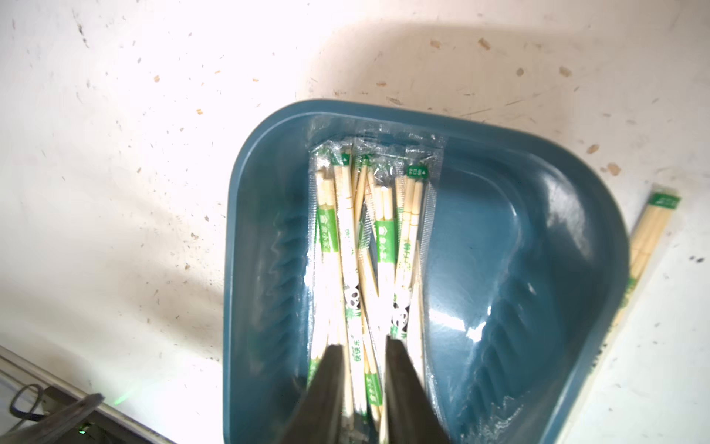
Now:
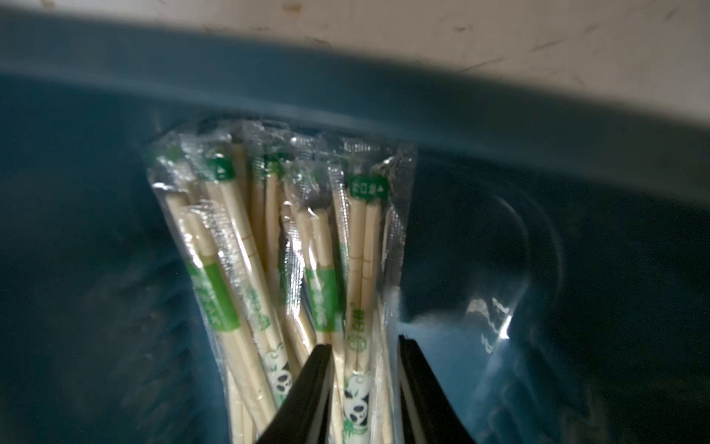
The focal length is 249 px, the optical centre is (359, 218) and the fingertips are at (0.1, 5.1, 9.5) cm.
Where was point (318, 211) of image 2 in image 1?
[387, 186]
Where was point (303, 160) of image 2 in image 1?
[381, 158]
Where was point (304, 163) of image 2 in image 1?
[382, 160]
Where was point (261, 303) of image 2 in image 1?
[351, 238]
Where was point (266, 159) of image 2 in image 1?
[362, 157]
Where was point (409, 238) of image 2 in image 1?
[438, 206]
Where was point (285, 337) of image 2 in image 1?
[358, 266]
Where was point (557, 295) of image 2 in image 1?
[528, 243]
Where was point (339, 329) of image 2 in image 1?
[392, 260]
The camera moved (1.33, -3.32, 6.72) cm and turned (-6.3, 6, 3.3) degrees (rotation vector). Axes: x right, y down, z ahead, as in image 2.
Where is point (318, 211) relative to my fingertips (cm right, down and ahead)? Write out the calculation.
Match in image 1: (387, 186)
Lens distortion: small
Corrected for the turn = (387, 186) rotated by (6.3, -6, -3.3) degrees = (358, 157)
Shift in y = 157 - 211 = -54 px
Pixels from centre = 157 - 218 = -61 px
Depth = (focal length * move down - pixels from centre * move ahead) / shift = (249 * (-3.32) - (-61) * 6.72) / (-54) = (-826.68 - (-409.92)) / (-54) = -416.76 / (-54) = 7.7 cm
Right of the camera = (x - centre x) * depth / focal length = (318 - 359) * 7.7 / 249 = -1.3 cm
Down from the camera = (y - centre y) * depth / focal length = (211 - 218) * 7.7 / 249 = -0.2 cm
Offset = (right, down, depth) - fingertips = (-1.3, -0.2, 7.7) - (0.1, 5.1, 9.5) = (-1.4, -5.3, -1.8) cm
Between the fingers? no
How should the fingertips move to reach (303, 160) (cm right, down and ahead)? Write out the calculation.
Match in image 1: (381, 158)
Lens distortion: small
Corrected for the turn = (381, 158) rotated by (6.3, -6, -3.3) degrees = (351, 128)
Shift in x = 351 - 303 = 48 px
Pixels from centre = 351 - 359 = -8 px
Depth = (focal length * move right - pixels from centre * move ahead) / shift = (249 * 1.33 - (-8) * 6.72) / 48 = (331.17 - (-53.76)) / 48 = 384.93 / 48 = 8.0 cm
Right of the camera ~ -1.8 cm
Down from the camera ~ -1.7 cm
Offset = (right, down, depth) - fingertips = (-1.8, -1.7, 8.0) - (0.1, 5.1, 9.5) = (-1.9, -6.8, -1.5) cm
Between the fingers? no
